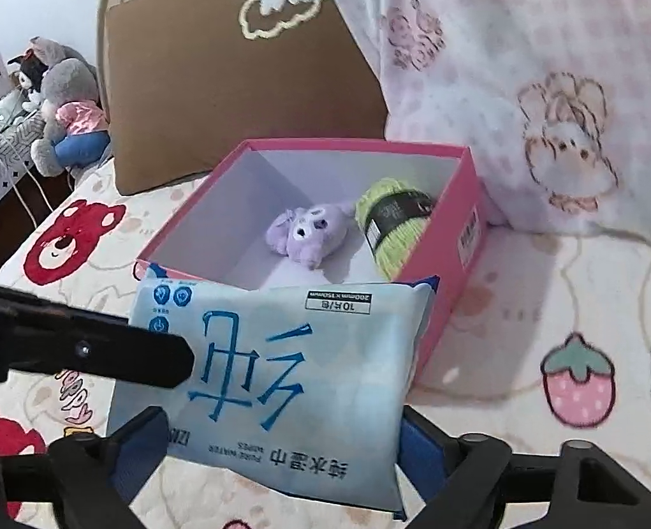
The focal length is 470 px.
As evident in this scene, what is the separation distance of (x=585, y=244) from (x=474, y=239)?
0.365ft

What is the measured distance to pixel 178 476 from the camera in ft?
1.248

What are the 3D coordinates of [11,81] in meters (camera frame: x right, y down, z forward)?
(-1.110, -0.700, 1.363)

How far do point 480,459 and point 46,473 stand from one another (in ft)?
0.289

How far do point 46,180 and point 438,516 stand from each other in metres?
1.530

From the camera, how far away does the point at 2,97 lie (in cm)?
134.8

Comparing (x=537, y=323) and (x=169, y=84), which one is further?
(x=169, y=84)

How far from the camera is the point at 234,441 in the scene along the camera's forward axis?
0.137 metres

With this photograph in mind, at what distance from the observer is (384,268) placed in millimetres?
420

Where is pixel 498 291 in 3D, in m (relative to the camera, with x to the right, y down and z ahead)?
(0.160, 0.023, 0.417)

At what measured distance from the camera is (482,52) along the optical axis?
15.92 inches

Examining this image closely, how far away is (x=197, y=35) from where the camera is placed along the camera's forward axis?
2.185 feet

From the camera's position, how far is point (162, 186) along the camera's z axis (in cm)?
82.0

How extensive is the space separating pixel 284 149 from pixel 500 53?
26.5 centimetres

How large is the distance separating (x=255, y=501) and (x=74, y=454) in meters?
0.306

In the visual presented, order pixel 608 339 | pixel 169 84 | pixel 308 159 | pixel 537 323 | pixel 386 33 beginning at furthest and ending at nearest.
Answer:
pixel 169 84 > pixel 308 159 > pixel 386 33 > pixel 537 323 > pixel 608 339

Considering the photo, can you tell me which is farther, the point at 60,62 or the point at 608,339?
the point at 60,62

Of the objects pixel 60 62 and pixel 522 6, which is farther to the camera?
pixel 60 62

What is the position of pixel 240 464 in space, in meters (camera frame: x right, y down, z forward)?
(-0.025, 0.061, 0.134)

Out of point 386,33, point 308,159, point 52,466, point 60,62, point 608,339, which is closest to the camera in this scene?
point 52,466

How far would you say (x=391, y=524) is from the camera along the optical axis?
0.304m

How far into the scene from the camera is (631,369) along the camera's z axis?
31.1 cm

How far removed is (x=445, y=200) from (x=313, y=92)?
30.9 cm
